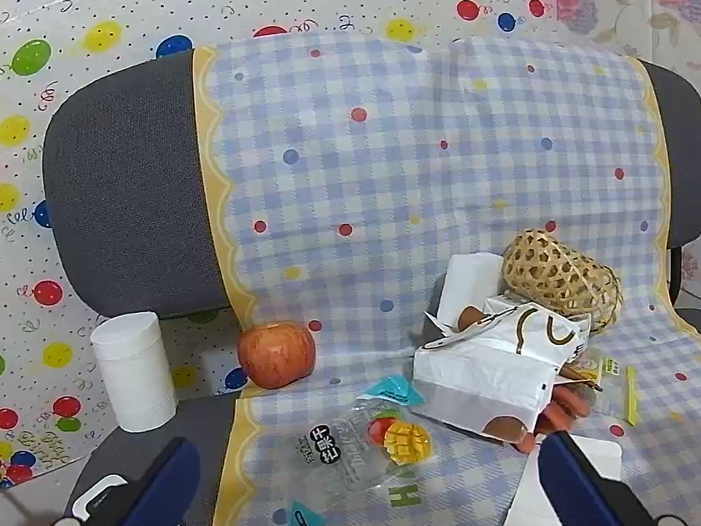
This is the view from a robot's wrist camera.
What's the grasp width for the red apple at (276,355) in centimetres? Roughly 7.9 cm.
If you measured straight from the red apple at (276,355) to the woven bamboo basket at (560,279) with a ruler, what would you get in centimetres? Roughly 30.1 cm.
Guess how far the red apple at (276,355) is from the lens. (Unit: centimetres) Roughly 41.2 cm.
